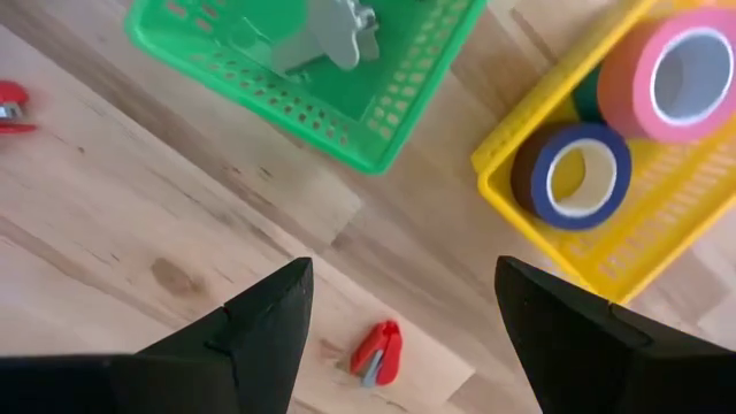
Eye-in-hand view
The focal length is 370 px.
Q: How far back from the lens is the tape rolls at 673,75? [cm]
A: Maybe 19.1 cm.
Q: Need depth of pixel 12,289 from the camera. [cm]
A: I'd estimate 21.3 cm.
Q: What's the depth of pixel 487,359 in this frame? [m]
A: 0.279 m or so.
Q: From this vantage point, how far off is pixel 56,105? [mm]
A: Roughly 190 mm.
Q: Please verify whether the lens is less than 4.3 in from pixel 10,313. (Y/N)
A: N
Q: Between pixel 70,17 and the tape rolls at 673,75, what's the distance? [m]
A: I get 0.305 m.
